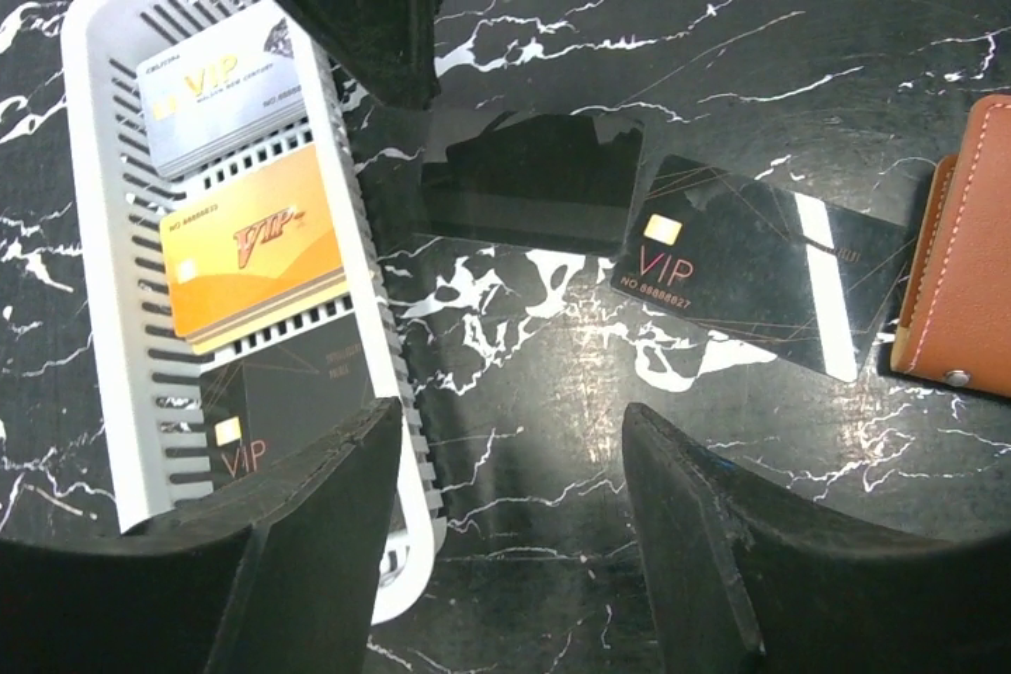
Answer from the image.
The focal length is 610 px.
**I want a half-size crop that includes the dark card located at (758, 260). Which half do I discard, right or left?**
Left.

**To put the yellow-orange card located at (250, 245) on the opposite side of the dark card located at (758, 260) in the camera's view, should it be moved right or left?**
Right.

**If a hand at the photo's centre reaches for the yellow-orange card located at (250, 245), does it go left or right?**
Left.

